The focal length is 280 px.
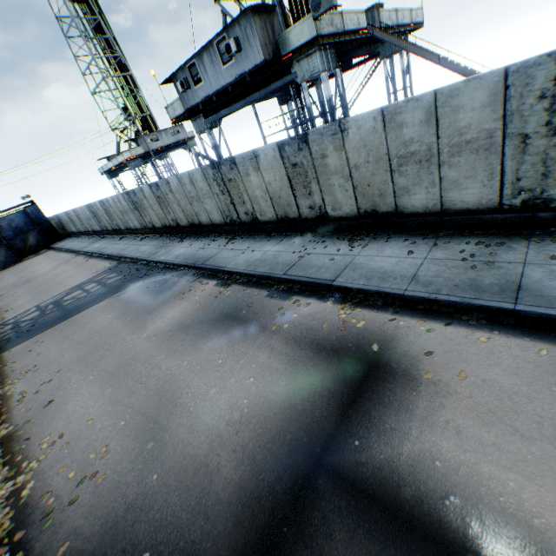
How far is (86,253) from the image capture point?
2523cm

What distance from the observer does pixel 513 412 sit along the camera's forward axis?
367cm

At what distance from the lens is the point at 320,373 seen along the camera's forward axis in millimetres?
5238

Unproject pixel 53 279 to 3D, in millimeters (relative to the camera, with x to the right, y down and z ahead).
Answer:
(-16560, 96, 20500)

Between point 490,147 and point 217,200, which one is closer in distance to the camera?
point 490,147

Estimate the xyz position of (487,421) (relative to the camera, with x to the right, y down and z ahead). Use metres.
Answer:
(2.78, 1.90, 3.68)

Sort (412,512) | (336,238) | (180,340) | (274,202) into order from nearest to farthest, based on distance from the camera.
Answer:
1. (412,512)
2. (180,340)
3. (336,238)
4. (274,202)

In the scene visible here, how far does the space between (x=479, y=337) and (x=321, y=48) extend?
13.2 metres

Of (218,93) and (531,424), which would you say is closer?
(531,424)

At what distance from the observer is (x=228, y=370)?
242 inches

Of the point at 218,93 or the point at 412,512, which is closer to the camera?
the point at 412,512

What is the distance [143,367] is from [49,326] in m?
8.29

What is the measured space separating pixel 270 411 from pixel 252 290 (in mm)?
4477

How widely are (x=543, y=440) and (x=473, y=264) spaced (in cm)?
375

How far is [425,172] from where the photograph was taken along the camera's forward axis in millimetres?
7188

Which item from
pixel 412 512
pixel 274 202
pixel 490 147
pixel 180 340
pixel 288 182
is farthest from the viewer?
pixel 274 202

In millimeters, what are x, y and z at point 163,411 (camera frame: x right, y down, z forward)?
(-2368, 2764, 5762)

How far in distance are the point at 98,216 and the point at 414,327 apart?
3056 cm

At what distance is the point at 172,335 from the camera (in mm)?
8180

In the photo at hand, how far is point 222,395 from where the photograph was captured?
5.59 metres

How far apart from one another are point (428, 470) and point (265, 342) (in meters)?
3.86

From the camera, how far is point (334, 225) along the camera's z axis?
9930mm

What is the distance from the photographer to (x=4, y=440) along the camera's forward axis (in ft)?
22.0
